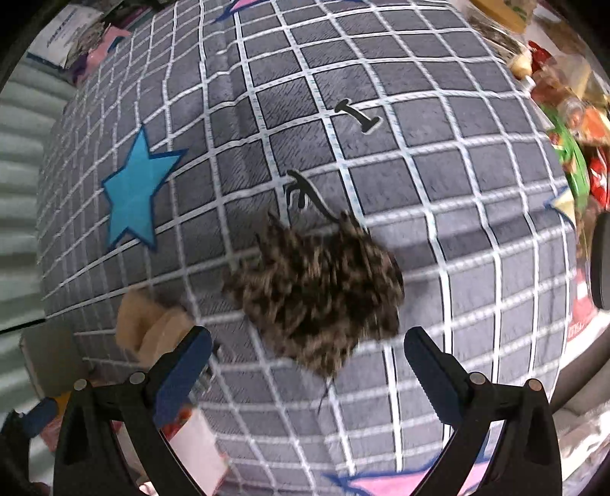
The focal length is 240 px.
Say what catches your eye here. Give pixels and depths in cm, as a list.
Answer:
- grey checked cloth (439, 183): 12.6 cm

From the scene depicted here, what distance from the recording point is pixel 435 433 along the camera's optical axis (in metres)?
0.134

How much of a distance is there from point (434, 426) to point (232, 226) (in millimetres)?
221

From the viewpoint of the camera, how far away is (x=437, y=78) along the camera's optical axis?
11.5cm

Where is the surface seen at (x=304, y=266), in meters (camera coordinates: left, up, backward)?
(0.001, -0.003, -0.108)

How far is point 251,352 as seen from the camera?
155 mm

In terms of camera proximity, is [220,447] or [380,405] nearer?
[380,405]

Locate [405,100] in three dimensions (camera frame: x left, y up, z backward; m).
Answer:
(-0.067, 0.110, -0.123)

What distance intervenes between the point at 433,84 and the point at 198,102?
188 mm

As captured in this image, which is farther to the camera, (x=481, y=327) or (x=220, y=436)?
(x=220, y=436)

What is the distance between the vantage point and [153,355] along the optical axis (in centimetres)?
12.5

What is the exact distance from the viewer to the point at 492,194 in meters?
0.118

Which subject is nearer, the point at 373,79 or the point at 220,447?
the point at 373,79

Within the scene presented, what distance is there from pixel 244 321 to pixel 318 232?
78mm

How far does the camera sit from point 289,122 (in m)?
0.139

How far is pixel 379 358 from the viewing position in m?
0.140

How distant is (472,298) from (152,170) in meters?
0.269

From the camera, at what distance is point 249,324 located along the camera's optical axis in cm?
15.3
